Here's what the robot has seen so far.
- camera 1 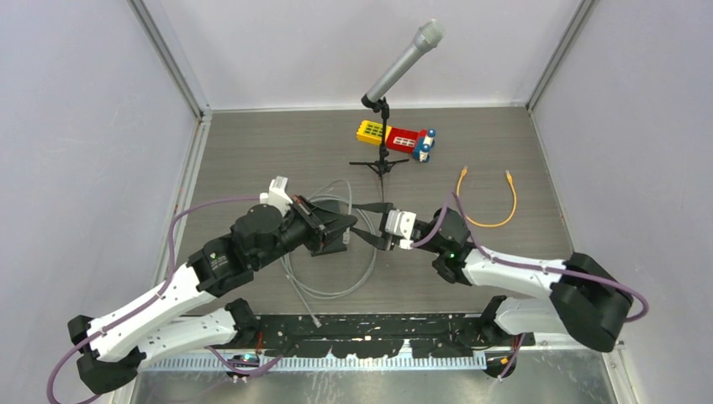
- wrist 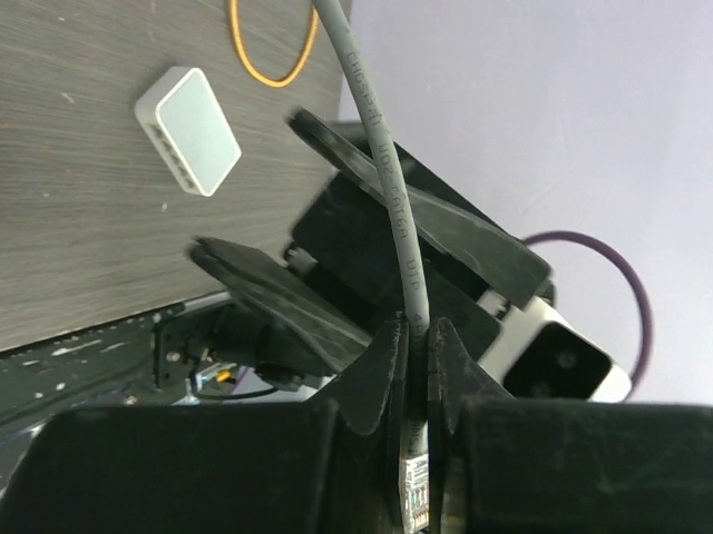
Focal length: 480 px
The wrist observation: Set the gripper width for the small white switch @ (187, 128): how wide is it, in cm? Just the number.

7.2

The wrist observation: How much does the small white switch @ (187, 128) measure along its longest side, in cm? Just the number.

10.4

